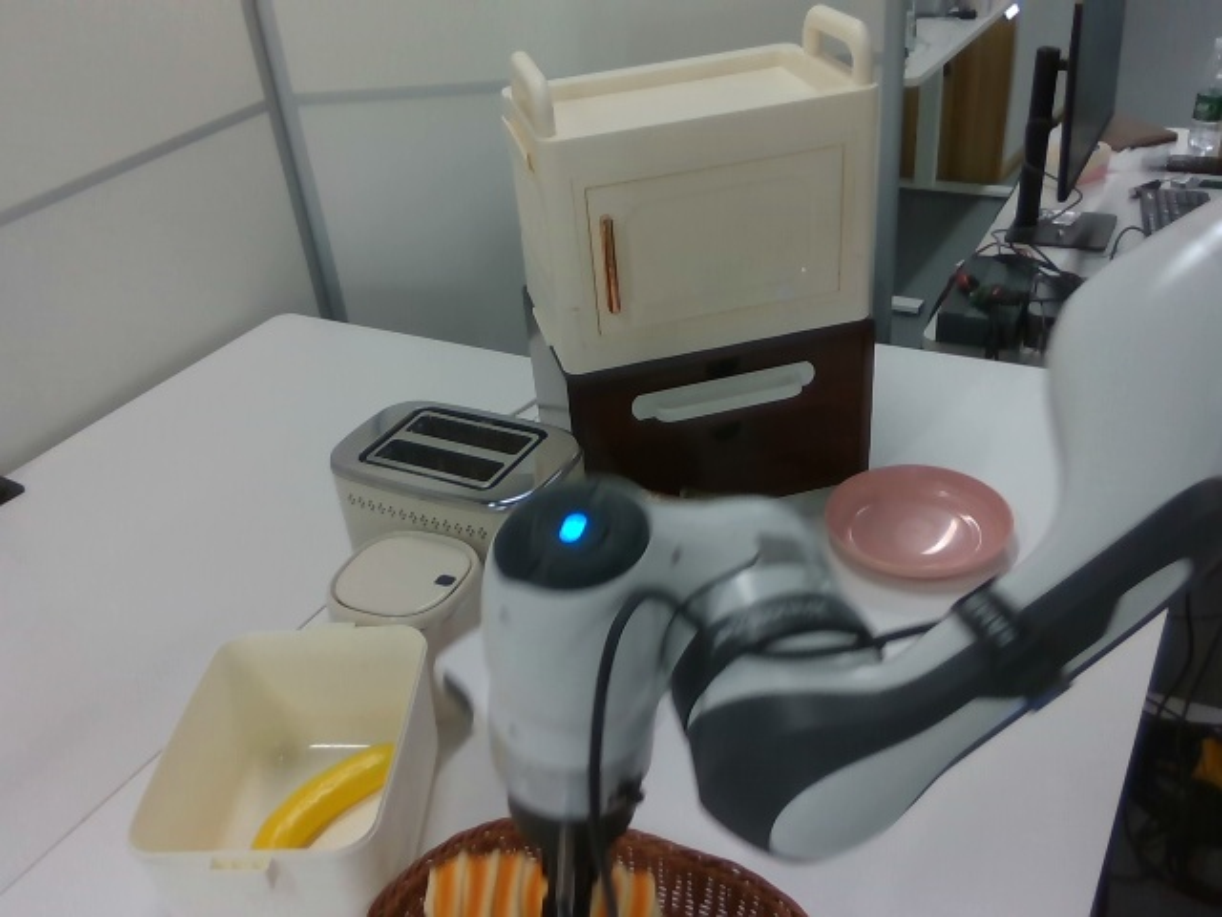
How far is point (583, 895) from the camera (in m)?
0.706
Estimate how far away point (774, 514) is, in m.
0.557
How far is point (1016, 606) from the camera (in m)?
0.470
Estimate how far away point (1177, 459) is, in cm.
46.5
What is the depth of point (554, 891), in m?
0.704
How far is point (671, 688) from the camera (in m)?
0.585
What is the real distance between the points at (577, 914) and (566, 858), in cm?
4.6
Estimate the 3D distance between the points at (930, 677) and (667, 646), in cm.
12.9
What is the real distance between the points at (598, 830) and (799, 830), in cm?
17.5
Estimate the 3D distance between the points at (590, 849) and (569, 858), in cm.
1.4
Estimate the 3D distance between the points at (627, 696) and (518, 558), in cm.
8.8
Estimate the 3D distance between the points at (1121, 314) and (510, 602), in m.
0.288
